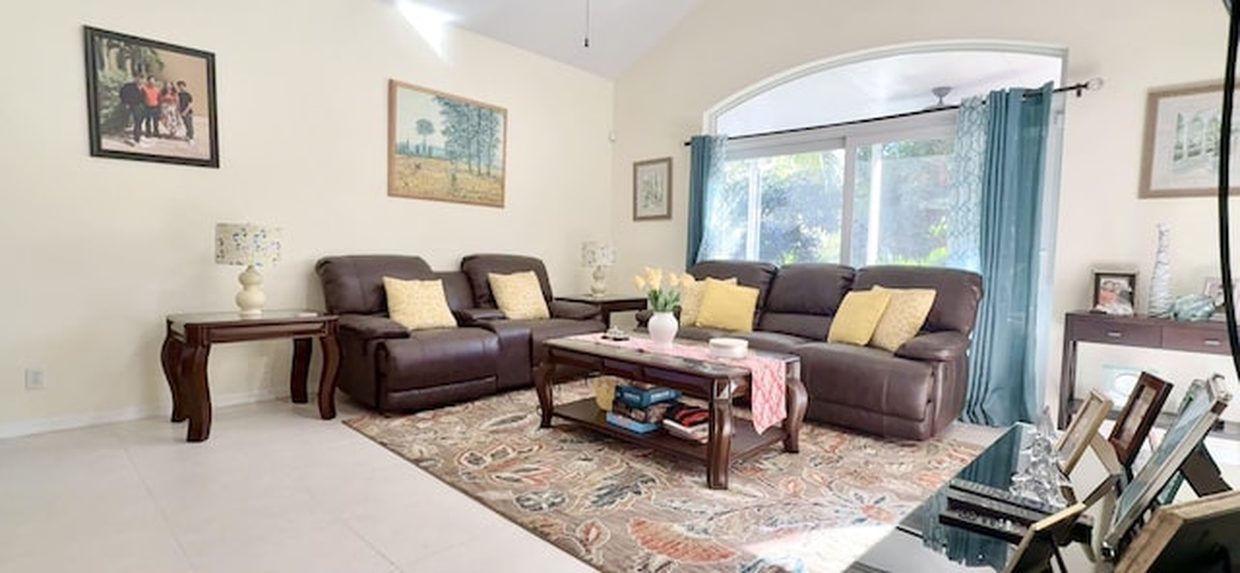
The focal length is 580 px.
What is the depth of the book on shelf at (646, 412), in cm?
292.2
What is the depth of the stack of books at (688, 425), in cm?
282.2
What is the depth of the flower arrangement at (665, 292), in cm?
318.4
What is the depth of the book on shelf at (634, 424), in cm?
290.2
